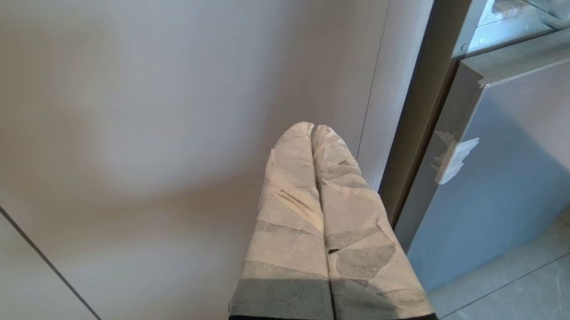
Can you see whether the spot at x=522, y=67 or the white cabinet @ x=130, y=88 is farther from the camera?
The spot at x=522, y=67.
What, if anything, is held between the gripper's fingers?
The gripper isn't holding anything.
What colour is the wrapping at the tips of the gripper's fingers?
The wrapping at the fingertips is beige.
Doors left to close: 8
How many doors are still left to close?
There are 8 doors left to close.
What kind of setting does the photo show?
Indoors, beside smooth pale panels
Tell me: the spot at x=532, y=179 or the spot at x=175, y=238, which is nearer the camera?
The spot at x=175, y=238.
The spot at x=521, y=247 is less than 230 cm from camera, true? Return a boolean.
True
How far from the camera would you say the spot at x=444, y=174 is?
63.2 cm.
